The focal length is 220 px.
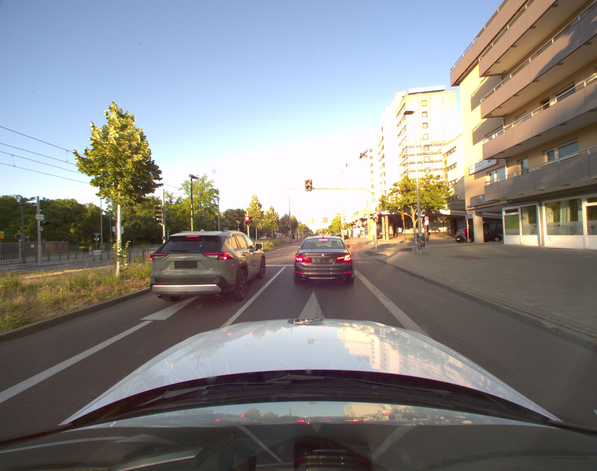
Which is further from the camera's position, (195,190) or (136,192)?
(195,190)

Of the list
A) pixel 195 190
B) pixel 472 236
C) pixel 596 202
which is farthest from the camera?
pixel 195 190

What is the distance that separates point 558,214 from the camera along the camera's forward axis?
12.5 metres

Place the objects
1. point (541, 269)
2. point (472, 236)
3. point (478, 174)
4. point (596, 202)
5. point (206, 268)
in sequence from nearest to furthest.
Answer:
point (206, 268) < point (541, 269) < point (596, 202) < point (478, 174) < point (472, 236)

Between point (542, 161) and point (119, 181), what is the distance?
67.4 ft

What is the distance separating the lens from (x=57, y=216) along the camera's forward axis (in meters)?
36.2

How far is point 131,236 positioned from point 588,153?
3029 inches

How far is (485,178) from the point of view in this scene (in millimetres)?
16954

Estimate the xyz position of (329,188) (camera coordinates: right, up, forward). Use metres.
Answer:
(2.14, 3.68, 18.22)

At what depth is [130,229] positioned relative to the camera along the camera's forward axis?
5264cm

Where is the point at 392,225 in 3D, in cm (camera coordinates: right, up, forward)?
(2076, 188, 5178)

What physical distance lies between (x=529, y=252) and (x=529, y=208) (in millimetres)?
5828

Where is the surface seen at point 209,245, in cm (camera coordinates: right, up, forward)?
(-194, -22, 468)

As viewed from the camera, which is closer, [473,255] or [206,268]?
[206,268]

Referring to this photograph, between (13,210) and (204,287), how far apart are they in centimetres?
6944

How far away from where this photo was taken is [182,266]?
14.9 feet

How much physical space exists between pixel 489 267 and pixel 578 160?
691cm

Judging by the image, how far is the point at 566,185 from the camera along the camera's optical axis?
10325 millimetres

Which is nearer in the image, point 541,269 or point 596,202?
point 541,269

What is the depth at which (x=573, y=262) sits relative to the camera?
750 cm

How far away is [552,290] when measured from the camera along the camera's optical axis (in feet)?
15.7

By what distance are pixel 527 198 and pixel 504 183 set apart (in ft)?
6.02

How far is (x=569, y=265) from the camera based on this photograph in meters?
7.12
